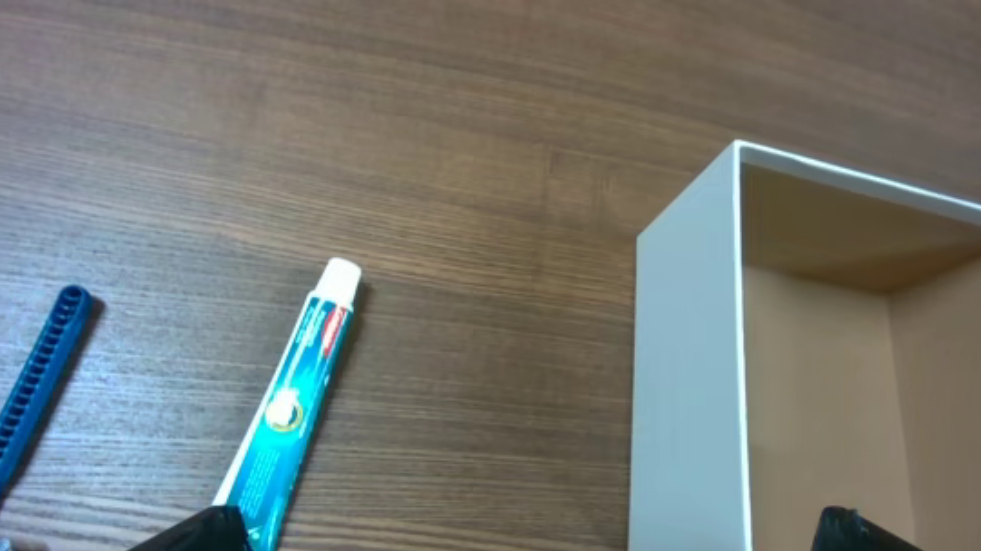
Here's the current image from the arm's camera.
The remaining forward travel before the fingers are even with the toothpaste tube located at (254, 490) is 12.2 cm.
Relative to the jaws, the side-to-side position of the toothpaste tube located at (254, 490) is 11.7 cm left.
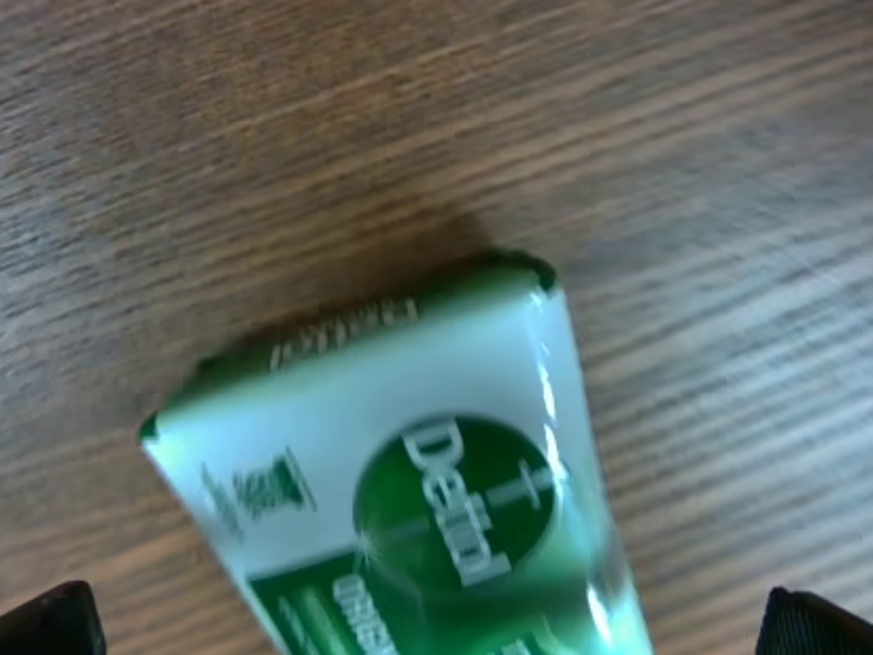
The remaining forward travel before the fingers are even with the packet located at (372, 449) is 0.6 cm.
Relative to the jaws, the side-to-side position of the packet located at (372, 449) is 1.0 cm left.
